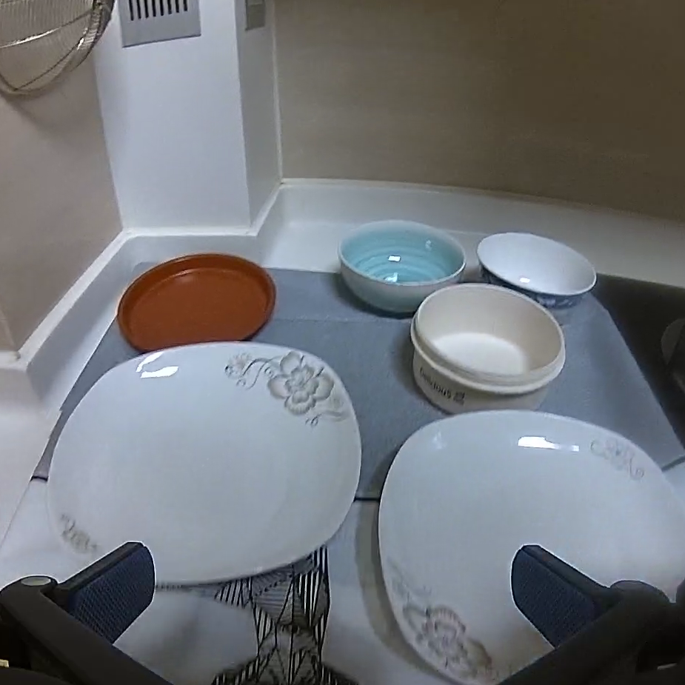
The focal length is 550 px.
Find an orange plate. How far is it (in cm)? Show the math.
Location: (210, 297)
Edges: (118, 309), (275, 290)
Apparent size = √((275 - 118)² + (309 - 290)²) = 158 px
True size ≈ 15.4 cm
Distance from the camera = focal length · true size / apparent size = 550 · 15.4 / 158 = 53.6 cm
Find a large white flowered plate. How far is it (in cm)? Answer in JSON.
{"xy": [214, 454], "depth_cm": 38.3}
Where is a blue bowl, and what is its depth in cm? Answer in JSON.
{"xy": [391, 264], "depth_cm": 56.8}
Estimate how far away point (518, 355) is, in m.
0.459
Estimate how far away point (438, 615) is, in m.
0.289
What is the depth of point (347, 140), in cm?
66.3
